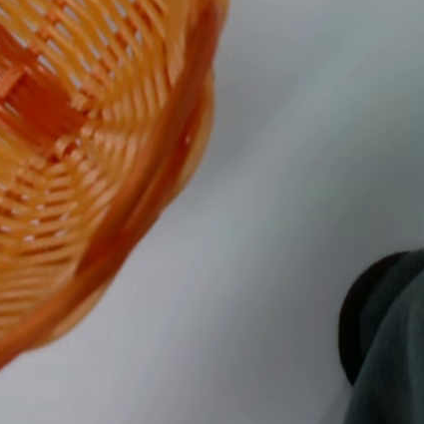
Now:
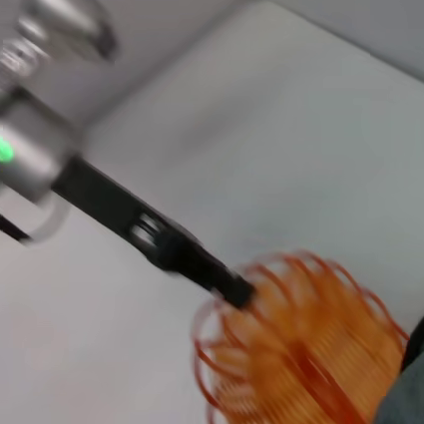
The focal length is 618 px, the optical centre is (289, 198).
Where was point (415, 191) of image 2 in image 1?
out of view
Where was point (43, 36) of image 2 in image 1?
out of view
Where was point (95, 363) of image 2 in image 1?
out of view
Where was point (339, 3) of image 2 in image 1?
out of view
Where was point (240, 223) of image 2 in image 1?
out of view
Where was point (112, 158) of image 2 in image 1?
out of view
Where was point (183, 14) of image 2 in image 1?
out of view
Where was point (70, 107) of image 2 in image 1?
out of view
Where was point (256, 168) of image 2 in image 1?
out of view
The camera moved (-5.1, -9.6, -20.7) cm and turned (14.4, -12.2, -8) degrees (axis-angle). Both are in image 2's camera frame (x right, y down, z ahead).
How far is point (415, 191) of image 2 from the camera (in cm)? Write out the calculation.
Match in image 1: out of view, so can't triangulate
Depth by eye ≈ 55.7 cm
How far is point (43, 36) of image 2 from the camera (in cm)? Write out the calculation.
Match in image 1: out of view, so can't triangulate
Depth by eye ≈ 35.7 cm
